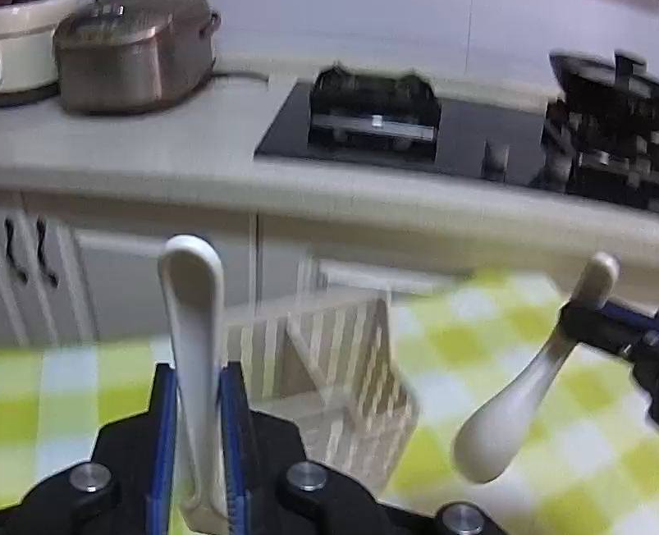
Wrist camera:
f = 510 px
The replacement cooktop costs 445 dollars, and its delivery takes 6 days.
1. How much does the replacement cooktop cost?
The replacement cooktop costs 445 dollars.
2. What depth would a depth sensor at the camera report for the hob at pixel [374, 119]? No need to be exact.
80 cm
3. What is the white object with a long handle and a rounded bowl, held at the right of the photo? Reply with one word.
Spoon
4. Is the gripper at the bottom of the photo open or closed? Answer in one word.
Closed
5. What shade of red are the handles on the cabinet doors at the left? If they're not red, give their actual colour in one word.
Black
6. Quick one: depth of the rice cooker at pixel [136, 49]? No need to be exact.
73 cm
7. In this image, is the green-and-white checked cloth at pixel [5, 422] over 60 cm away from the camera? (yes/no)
no
